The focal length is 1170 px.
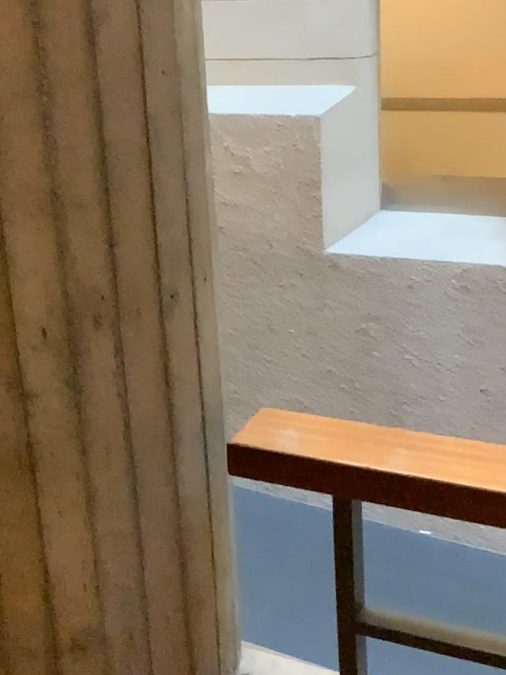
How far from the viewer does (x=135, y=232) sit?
1.35 metres

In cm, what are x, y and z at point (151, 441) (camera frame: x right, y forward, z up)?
(-13, 145, -13)

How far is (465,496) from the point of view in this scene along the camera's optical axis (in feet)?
4.44

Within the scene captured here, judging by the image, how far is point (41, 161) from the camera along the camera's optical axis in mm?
1258

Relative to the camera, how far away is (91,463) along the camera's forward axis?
1402mm

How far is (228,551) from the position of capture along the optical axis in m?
1.68

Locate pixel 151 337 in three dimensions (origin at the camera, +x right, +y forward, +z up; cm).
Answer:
(-12, 140, 0)

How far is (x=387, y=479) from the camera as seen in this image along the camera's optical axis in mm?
1379

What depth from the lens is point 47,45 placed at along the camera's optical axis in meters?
1.22

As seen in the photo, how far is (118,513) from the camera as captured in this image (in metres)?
1.44

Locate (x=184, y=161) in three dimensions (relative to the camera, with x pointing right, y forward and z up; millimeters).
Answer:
(-80, 1368, 208)

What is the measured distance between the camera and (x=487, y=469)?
1.36 m
